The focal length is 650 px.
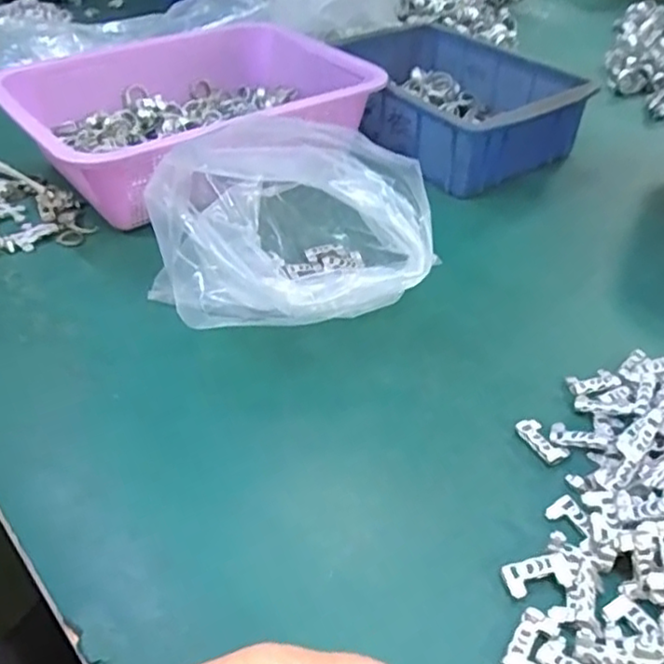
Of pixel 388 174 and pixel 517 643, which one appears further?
pixel 388 174

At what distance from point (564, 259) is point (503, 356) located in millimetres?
138

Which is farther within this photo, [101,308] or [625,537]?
[101,308]

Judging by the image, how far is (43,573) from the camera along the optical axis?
0.308 m

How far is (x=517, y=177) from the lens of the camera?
0.612m

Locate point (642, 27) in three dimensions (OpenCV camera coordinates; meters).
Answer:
(0.421, -0.413, 0.888)

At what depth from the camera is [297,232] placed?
19.93 inches

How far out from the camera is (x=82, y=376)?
0.406m

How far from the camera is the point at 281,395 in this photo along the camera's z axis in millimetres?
394

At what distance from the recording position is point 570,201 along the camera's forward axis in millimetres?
588

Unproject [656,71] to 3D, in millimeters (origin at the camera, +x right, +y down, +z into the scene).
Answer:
(380, -306, 768)

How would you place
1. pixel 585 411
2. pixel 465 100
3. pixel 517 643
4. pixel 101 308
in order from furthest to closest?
pixel 465 100, pixel 101 308, pixel 585 411, pixel 517 643

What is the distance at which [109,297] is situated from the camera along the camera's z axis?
0.461 metres

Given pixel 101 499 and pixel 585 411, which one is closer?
pixel 101 499

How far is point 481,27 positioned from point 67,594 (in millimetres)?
868

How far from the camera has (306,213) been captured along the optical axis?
1.648 ft

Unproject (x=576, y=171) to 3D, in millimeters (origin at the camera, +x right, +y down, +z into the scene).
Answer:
(235, -155, 629)

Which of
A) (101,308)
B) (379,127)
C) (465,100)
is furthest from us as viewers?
(465,100)

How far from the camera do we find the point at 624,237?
1.782ft

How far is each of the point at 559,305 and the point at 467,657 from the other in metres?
0.276

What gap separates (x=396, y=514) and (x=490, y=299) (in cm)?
20.1

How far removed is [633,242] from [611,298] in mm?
85

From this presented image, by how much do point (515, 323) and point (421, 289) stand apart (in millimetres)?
70
